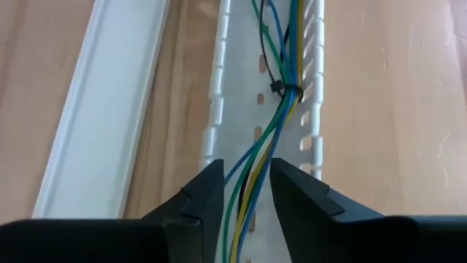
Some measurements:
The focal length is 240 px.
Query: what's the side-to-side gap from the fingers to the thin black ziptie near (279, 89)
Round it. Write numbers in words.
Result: two centimetres to the right
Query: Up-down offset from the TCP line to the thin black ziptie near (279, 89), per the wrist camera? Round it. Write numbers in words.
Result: three centimetres up
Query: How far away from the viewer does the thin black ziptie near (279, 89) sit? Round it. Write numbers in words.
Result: fifteen centimetres
